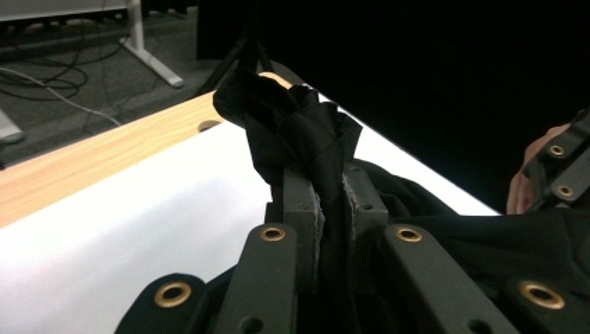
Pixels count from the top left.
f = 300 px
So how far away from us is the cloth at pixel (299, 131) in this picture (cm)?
I'd estimate 10 centimetres.

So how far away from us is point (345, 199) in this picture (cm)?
I'd estimate 9 centimetres.

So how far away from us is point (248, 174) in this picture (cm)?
I'd estimate 46 centimetres.

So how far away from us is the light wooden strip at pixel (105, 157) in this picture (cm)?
I'd estimate 43 centimetres.

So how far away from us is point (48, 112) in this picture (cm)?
I'd estimate 131 centimetres.

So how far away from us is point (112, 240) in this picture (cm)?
I'd estimate 34 centimetres.

